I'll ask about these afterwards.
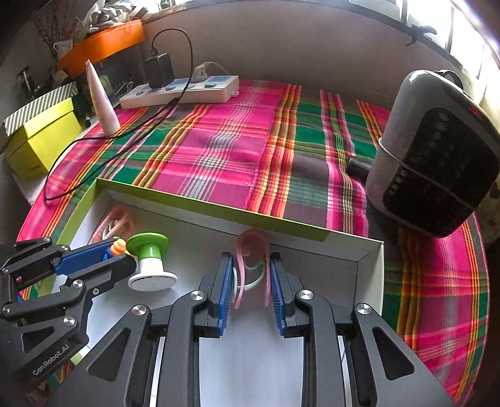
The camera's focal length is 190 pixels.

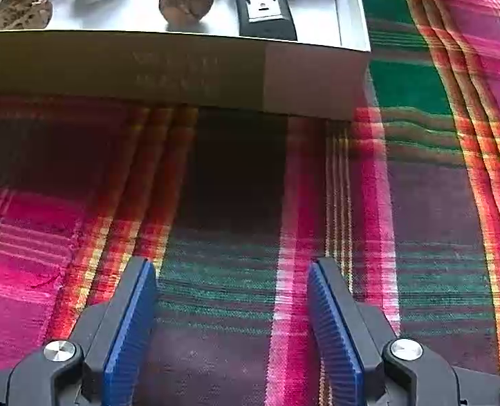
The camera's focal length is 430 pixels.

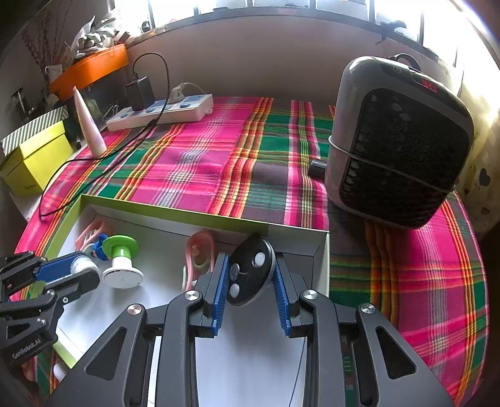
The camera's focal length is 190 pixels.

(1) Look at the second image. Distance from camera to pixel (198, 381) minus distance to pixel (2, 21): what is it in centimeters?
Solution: -6.5 centimeters
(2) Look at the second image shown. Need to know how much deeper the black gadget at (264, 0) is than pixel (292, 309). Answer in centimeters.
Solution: 5.7 centimeters
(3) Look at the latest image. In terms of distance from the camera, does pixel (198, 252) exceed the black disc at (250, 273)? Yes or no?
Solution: yes
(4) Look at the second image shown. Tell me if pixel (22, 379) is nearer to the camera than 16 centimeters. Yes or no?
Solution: yes
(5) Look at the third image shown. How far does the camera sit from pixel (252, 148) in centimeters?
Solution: 23.2 centimeters
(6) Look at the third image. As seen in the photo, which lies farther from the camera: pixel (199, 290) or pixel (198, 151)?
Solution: pixel (198, 151)
